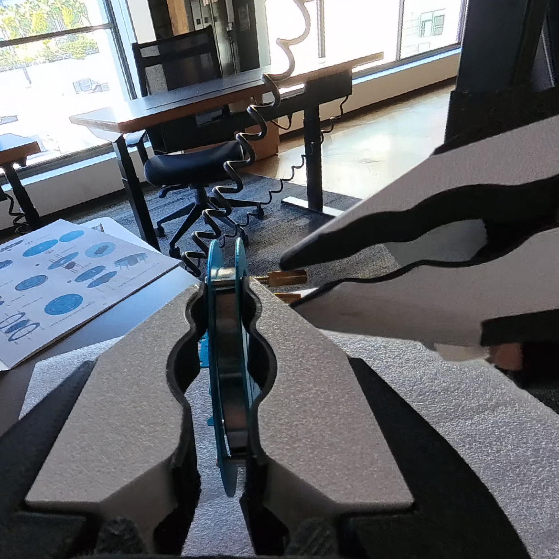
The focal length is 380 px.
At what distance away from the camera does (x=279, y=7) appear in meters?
3.96

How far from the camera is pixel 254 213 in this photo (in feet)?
8.05

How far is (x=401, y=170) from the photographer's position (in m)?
2.90

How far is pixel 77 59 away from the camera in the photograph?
3.02 metres

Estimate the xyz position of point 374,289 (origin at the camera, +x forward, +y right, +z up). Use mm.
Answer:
(132, 29, -5)

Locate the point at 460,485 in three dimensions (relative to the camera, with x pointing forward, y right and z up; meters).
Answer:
(0.068, 0.030, -0.036)

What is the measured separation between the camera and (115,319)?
0.35 meters

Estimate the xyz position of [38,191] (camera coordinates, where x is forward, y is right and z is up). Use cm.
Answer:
(281.0, -186.9, 65.5)

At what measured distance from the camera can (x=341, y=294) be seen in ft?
0.45

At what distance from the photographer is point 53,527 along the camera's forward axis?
52 mm

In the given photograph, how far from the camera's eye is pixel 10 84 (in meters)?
2.77

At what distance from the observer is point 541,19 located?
471 millimetres
